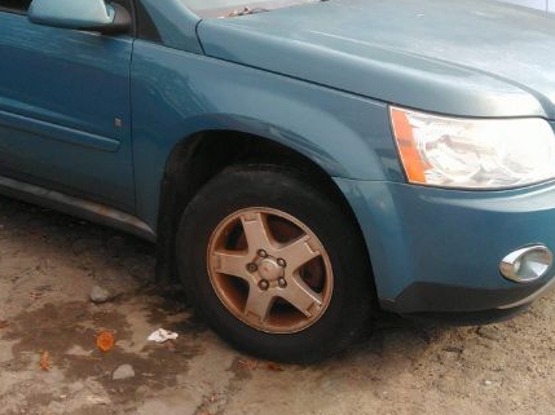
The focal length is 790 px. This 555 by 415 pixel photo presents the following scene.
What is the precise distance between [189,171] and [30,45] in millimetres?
935

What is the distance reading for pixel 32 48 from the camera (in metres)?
3.28

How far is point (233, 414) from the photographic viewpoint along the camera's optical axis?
9.24ft

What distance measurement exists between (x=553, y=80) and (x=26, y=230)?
108 inches

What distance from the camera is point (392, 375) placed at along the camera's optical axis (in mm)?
3055

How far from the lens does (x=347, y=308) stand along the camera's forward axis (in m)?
2.80

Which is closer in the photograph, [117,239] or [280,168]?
[280,168]

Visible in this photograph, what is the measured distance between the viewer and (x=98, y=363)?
307 cm

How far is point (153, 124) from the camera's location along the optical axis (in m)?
3.02

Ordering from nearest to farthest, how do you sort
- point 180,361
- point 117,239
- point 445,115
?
point 445,115
point 180,361
point 117,239

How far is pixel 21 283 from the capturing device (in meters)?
3.66

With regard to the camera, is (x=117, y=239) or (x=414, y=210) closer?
(x=414, y=210)

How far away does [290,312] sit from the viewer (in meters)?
3.05

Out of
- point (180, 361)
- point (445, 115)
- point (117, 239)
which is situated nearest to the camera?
point (445, 115)

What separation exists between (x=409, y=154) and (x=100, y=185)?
1.40 m

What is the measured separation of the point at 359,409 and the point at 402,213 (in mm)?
745

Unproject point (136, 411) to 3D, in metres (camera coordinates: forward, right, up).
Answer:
(2.81, -0.50, -0.71)

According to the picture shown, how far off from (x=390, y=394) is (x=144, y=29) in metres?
1.64

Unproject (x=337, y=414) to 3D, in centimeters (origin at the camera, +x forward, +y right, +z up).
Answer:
(283, 20, -70)

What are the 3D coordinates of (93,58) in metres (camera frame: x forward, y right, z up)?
(3.11, -0.74, 0.60)

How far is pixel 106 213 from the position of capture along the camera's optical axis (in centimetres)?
334

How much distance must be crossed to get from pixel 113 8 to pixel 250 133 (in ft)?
2.60
